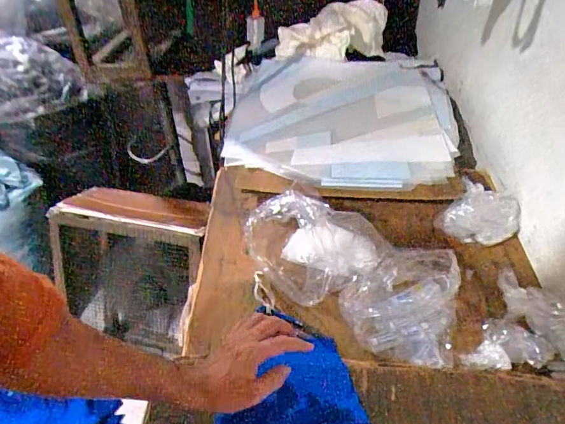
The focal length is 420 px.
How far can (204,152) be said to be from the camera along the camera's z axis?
1.92m

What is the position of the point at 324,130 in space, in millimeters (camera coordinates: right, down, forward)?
(99, -193, 1002)

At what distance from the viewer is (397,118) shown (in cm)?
100.8

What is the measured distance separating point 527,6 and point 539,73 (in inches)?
4.95

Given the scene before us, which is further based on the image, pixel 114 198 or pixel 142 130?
pixel 142 130

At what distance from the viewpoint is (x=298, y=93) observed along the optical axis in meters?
1.10

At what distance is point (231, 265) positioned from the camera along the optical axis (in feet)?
2.54

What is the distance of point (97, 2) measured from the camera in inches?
64.23

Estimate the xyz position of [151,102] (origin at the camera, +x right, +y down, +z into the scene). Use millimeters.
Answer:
(-479, -400, 1544)

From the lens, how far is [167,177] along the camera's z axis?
1837 mm

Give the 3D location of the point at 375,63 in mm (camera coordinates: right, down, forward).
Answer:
(264, -424, 1210)

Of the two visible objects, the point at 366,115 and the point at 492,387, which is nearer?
the point at 492,387

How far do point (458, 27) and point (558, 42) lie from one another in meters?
0.39

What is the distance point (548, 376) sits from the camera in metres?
0.59

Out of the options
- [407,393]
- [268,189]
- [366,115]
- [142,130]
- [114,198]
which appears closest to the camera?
[407,393]

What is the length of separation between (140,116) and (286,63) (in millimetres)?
677

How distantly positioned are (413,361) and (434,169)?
427 mm

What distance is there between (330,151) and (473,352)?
0.50 meters

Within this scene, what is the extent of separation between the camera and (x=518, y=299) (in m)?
0.69

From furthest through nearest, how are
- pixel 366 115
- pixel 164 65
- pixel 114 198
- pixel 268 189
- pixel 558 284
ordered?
pixel 164 65 > pixel 114 198 > pixel 366 115 > pixel 268 189 > pixel 558 284

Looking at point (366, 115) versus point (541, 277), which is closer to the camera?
point (541, 277)

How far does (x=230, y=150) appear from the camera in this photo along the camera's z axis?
92.7 cm

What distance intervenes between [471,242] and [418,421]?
0.37 metres
